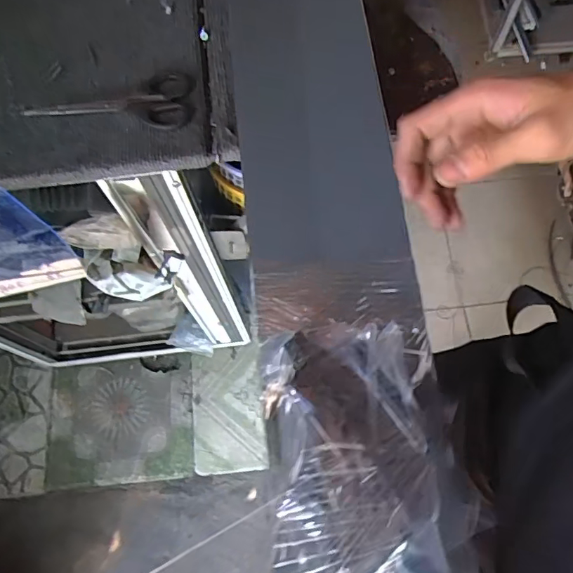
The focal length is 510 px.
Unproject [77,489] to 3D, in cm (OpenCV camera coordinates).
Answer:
(-54.9, 53.4, 133.9)

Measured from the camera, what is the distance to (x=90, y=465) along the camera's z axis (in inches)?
53.53

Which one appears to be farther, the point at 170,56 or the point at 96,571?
the point at 96,571

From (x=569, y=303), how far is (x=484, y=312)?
0.903ft

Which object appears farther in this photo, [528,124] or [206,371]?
[206,371]

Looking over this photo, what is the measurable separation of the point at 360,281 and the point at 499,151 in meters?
0.13

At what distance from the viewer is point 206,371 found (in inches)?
56.40

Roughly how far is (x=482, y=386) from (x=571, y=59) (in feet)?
5.66

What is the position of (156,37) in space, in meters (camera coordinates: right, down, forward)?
(-0.136, -0.260, 0.532)

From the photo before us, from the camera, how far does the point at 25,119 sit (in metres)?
0.51

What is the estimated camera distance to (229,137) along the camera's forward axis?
0.50 metres

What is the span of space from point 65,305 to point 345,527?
80.0 cm

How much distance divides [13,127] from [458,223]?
43.0 cm

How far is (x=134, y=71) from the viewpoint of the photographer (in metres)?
0.52

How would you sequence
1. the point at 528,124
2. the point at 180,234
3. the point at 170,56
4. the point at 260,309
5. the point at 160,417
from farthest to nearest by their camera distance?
the point at 160,417 → the point at 180,234 → the point at 170,56 → the point at 260,309 → the point at 528,124

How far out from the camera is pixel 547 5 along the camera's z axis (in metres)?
1.71

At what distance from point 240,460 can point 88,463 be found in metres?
0.41

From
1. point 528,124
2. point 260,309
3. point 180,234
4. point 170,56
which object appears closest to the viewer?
point 528,124

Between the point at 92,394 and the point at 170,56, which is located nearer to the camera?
the point at 170,56

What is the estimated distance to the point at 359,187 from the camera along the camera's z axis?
20.84 inches

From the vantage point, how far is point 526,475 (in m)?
0.35

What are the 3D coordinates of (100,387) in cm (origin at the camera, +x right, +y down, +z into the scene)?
(-51.8, 28.3, 142.2)

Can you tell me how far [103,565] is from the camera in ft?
4.26
